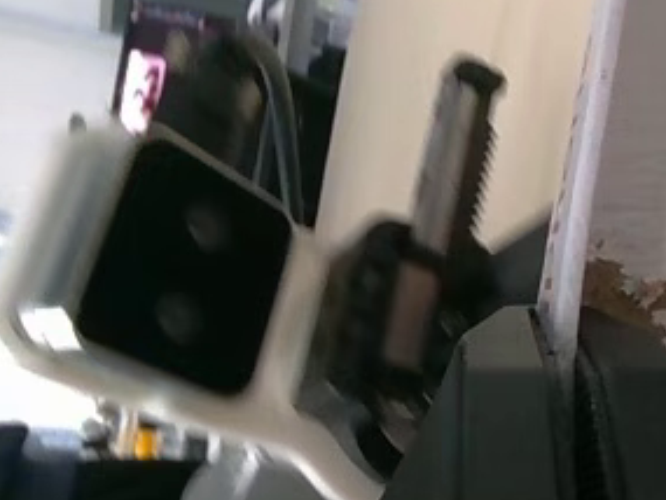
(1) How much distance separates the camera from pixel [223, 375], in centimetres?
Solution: roughly 17.3 centimetres
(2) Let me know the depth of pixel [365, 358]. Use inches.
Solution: roughly 6.7 inches
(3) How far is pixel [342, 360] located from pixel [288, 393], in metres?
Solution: roughly 0.016 metres
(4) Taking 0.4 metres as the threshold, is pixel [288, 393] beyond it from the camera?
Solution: no
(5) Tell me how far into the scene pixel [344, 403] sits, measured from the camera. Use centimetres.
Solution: roughly 17.3 centimetres
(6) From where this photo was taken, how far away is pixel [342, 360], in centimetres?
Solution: roughly 17.2 centimetres
